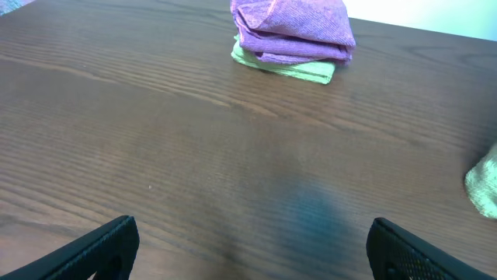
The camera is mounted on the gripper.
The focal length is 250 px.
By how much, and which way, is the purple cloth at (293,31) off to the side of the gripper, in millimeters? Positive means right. 53
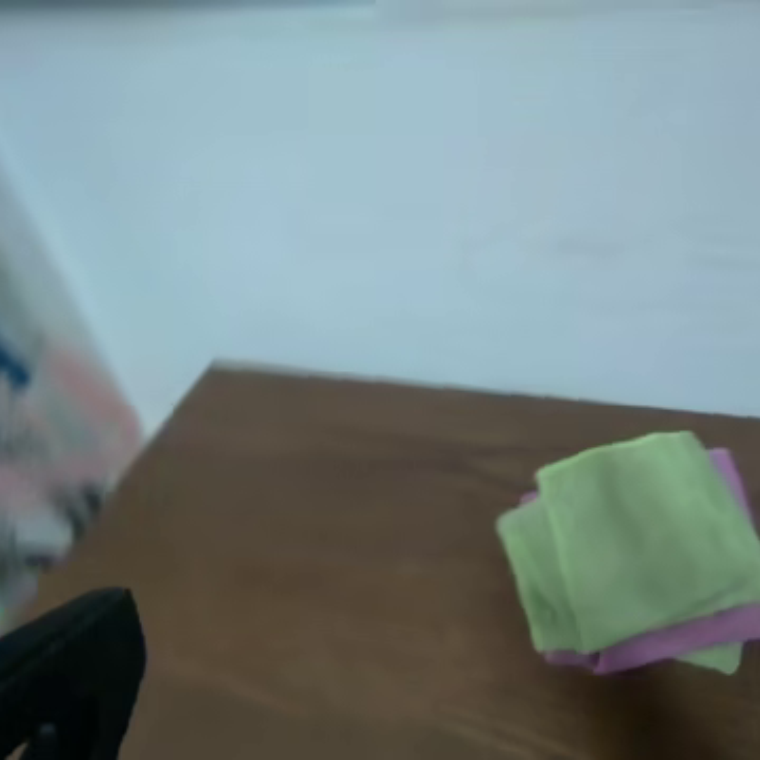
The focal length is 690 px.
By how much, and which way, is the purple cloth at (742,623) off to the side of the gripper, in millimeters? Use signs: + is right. 190
